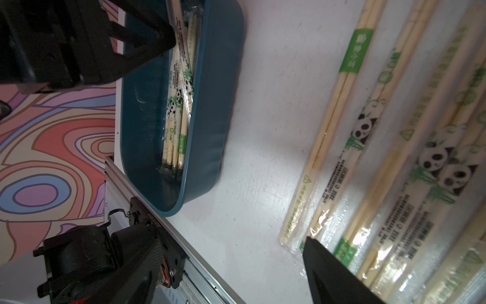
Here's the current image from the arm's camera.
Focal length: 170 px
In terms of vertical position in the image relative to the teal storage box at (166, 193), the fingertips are further down.
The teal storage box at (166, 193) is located 6 inches from the end effector's fingertips.
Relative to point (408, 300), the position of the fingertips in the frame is higher.
